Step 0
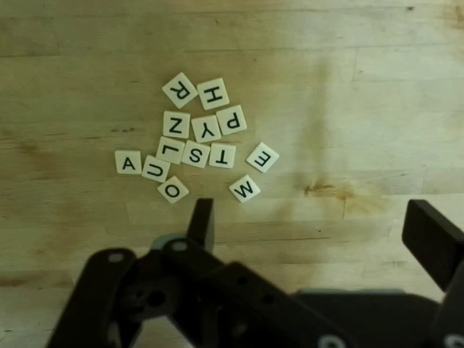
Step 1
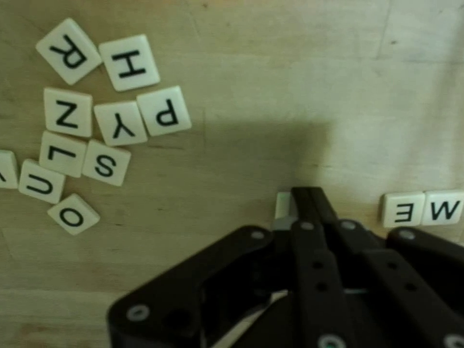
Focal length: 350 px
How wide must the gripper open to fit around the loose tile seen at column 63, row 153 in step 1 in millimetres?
19 millimeters
